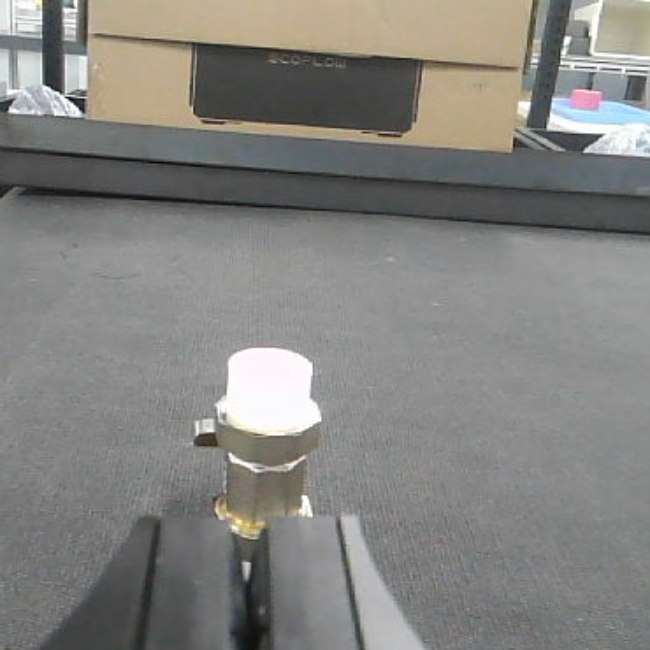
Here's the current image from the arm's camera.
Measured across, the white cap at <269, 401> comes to 3.0 centimetres.
